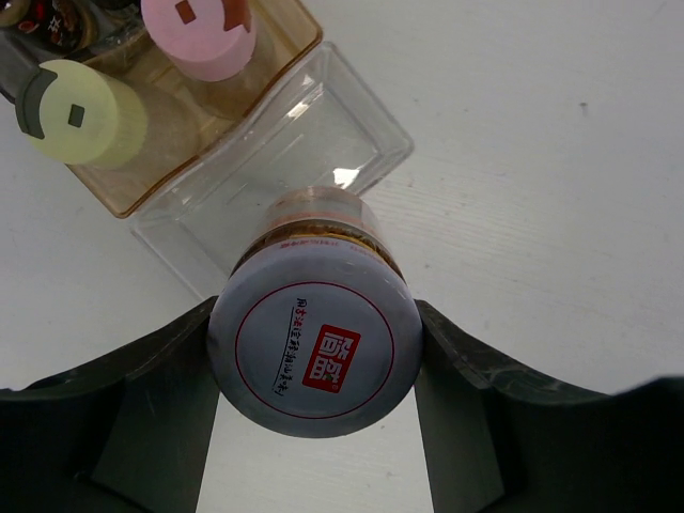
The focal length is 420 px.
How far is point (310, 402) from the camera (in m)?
0.120
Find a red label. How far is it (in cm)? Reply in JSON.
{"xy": [336, 344], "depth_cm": 11.4}
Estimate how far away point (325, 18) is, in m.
0.292
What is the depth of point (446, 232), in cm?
32.0
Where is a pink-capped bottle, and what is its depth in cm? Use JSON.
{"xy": [215, 40], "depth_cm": 18.9}
